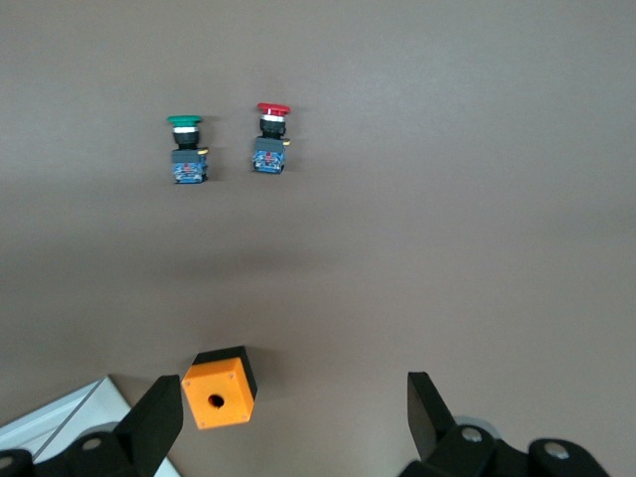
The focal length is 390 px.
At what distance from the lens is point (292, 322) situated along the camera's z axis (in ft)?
1.752

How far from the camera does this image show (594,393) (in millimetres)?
554

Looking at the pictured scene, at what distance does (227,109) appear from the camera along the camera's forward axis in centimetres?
46.0

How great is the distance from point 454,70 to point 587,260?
0.303m

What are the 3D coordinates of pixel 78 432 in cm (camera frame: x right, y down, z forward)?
(-29.9, 23.8, 46.9)

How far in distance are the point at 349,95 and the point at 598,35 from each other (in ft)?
0.937

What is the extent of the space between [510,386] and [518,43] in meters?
0.456

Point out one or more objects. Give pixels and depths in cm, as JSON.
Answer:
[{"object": "red button", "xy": [271, 139], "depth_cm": 44.4}]

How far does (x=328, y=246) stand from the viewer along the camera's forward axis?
503mm

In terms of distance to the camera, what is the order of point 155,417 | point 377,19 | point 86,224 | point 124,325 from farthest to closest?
1. point 124,325
2. point 86,224
3. point 377,19
4. point 155,417

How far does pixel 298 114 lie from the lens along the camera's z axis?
46.0cm

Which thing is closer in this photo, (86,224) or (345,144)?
(345,144)

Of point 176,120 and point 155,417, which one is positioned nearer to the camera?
point 155,417

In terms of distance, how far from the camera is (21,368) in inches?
22.10

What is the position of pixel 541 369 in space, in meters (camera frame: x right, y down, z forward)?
(0.316, 0.185, 0.546)

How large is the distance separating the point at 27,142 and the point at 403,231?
0.484 metres

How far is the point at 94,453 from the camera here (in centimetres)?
9.9

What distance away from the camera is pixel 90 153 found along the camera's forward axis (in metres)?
0.475
